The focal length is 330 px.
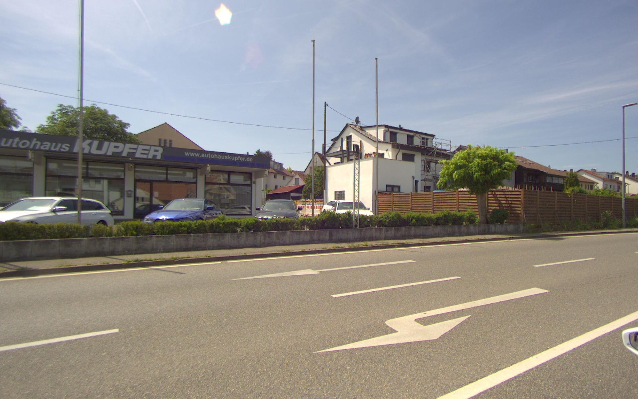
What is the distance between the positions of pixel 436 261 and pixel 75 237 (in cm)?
898

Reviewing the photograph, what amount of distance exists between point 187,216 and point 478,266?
29.3 ft

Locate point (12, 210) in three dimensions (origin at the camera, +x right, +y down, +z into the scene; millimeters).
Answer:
(-8302, 230, 8788)

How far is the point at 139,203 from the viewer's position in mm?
21105

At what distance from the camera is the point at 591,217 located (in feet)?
69.4

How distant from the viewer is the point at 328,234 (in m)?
11.7

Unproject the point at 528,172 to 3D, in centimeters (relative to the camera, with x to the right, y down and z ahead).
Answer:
(3310, -451, 5225)

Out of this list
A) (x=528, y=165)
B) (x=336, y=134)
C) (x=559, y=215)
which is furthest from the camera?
(x=528, y=165)

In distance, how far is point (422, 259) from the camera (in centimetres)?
852

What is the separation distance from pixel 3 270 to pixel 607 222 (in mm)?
28828

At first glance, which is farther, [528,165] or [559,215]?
[528,165]

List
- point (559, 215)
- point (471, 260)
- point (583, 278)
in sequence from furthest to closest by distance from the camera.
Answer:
point (559, 215) → point (471, 260) → point (583, 278)

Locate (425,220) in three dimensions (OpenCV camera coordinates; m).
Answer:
(4.47, 0.77, 14.13)

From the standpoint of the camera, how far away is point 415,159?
32937 millimetres

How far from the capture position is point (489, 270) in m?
7.35

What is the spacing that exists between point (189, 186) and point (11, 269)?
54.2 feet

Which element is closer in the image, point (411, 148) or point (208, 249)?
point (208, 249)

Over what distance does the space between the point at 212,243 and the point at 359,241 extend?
4.59m

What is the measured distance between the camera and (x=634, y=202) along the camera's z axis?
25.0 metres

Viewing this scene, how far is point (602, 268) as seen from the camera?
765 centimetres

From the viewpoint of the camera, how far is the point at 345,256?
8.85 m

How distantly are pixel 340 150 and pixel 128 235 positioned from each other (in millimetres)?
28059

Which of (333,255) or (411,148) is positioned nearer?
(333,255)
